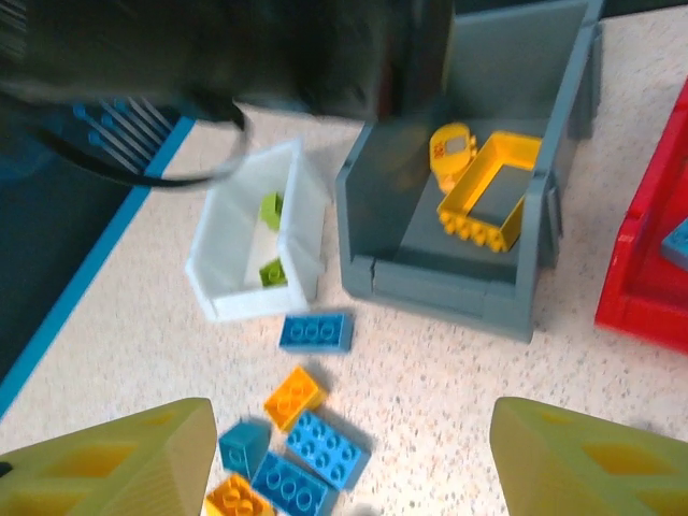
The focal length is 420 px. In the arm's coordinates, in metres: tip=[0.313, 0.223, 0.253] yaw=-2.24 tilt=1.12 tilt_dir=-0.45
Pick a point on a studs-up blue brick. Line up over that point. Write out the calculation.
Studs-up blue brick: at (316, 443)
Going straight down, the gripper lands at: (506, 508)
Gap right in the image ≈ -0.132 m
Gap up in the image ≈ 0.050 m
Image right, in the arm's axes = (cos(yaw), sin(yaw)) = (cos(-2.24), sin(-2.24)) = (-0.620, -0.784)
Image up, in the arm's axes = (-sin(yaw), cos(yaw)) = (0.784, -0.620)
Move = gap right * image right + gap up * image up = -0.132 * (-0.620, -0.784) + 0.050 * (0.784, -0.620) = (0.121, 0.072) m
New position = tip + move = (0.313, 0.223) + (0.121, 0.072) = (0.434, 0.295) m
Distance to move = sqrt(0.121^2 + 0.072^2) = 0.141 m
Lined up to begin with (within 0.02 m)? 0.141 >= 0.02, so no
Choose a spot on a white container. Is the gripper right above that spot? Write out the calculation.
White container: at (232, 244)
Going straight down, the gripper lands at: (506, 508)
Gap right in the image ≈ -0.237 m
Gap up in the image ≈ 0.269 m
Image right, in the arm's axes = (cos(yaw), sin(yaw)) = (cos(-2.24), sin(-2.24)) = (-0.620, -0.784)
Image up, in the arm's axes = (-sin(yaw), cos(yaw)) = (0.784, -0.620)
Move = gap right * image right + gap up * image up = -0.237 * (-0.620, -0.784) + 0.269 * (0.784, -0.620) = (0.358, 0.019) m
New position = tip + move = (0.313, 0.223) + (0.358, 0.019) = (0.671, 0.242) m
Distance to move = sqrt(0.358^2 + 0.019^2) = 0.359 m
Lined up (within 0.02 m)? 0.359 >= 0.02, so no
